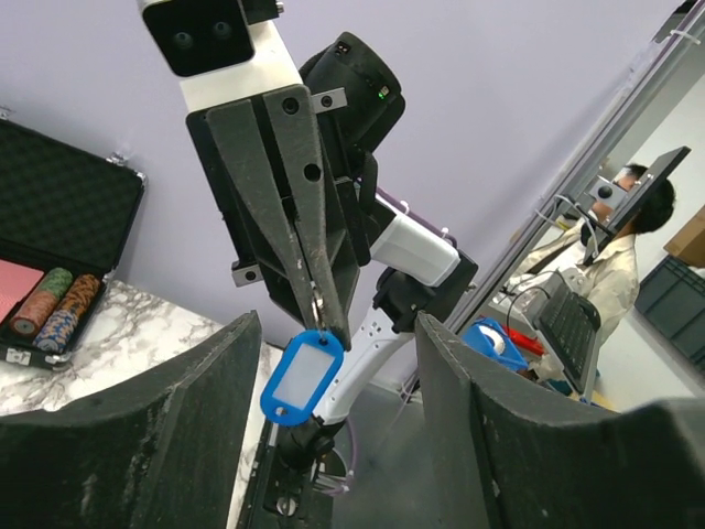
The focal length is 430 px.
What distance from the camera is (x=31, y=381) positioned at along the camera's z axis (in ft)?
2.055

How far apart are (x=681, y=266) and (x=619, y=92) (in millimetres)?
2189

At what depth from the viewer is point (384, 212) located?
373 mm

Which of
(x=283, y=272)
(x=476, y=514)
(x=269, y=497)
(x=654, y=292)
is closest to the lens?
(x=476, y=514)

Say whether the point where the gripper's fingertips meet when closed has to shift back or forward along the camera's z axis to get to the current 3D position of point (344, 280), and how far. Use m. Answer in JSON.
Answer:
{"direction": "forward", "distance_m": 0.076}

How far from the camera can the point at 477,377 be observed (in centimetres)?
8.9

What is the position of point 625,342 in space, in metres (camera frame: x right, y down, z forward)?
(1.619, 0.434, 2.565)

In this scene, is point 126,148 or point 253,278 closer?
point 253,278

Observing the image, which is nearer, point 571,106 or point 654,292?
point 571,106

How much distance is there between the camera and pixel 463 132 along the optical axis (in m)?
0.761

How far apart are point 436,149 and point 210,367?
0.743m

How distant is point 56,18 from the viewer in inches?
27.18

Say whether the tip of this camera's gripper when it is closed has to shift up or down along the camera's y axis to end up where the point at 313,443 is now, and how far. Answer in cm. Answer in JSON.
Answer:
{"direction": "down", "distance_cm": 24.7}

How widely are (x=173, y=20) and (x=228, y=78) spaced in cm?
3.5

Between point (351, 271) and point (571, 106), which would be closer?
point (351, 271)

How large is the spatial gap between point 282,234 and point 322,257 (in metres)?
0.021

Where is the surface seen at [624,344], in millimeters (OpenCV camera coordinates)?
(1613, 448, 2566)

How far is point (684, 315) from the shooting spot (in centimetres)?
227.2

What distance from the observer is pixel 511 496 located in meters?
0.062

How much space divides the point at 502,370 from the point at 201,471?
2.72 inches

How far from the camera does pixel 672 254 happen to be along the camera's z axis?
8.058ft

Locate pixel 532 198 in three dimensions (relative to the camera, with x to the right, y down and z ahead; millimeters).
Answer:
(337, -135, 818)

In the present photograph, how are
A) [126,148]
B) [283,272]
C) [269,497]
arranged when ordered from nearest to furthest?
[283,272], [269,497], [126,148]

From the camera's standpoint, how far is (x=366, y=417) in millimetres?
911

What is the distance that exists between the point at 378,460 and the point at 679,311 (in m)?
2.262

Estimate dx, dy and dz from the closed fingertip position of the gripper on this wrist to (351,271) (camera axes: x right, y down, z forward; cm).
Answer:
(0.4, -1.8, 8.5)

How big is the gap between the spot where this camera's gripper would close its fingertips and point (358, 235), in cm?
10.1
